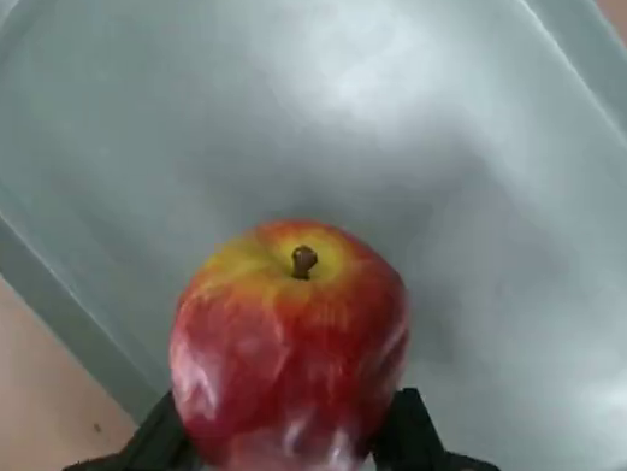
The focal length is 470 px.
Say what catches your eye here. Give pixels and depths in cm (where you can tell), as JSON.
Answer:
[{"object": "gray tray", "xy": [416, 109], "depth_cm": 18.1}, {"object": "red apple", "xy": [290, 361]}]

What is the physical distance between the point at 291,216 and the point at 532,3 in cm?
11.9

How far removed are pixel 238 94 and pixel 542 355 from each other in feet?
0.548

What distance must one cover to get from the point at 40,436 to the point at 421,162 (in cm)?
24.9

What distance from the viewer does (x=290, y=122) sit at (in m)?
0.191

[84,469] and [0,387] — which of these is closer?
[84,469]

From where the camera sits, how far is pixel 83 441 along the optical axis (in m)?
0.249

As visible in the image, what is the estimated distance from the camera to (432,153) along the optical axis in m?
0.183

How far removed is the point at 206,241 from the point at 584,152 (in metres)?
0.157

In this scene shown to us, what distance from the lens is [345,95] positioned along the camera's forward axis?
185 mm

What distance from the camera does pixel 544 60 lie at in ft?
0.556

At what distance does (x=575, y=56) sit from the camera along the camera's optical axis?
0.166 meters

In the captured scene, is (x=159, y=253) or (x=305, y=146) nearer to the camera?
(x=305, y=146)

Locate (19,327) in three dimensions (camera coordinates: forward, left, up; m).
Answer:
(0.240, 0.152, -0.047)

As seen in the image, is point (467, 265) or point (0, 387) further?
point (0, 387)

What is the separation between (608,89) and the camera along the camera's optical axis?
16.6 cm

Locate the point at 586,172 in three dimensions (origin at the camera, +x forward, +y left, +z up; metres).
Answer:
(0.174, -0.103, 0.024)

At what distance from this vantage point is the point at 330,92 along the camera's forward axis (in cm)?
18.6
